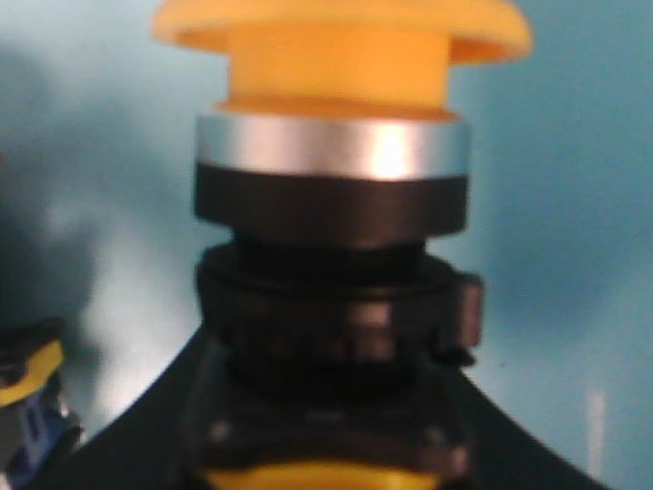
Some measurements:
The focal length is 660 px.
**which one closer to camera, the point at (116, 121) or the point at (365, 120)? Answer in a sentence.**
I'd say the point at (365, 120).

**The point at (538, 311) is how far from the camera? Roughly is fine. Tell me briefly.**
Estimated at 15 centimeters.

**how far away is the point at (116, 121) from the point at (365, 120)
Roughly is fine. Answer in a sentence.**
I'd say 9 centimeters.

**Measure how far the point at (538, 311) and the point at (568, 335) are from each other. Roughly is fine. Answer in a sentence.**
I'd say 1 centimeter.

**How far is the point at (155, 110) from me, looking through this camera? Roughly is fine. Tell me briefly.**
14 centimeters or so.

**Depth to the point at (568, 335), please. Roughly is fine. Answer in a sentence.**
I'd say 15 centimeters.

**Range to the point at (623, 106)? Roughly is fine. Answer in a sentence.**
Its depth is about 15 centimeters.

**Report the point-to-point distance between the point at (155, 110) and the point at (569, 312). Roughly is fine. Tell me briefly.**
Around 10 centimeters.

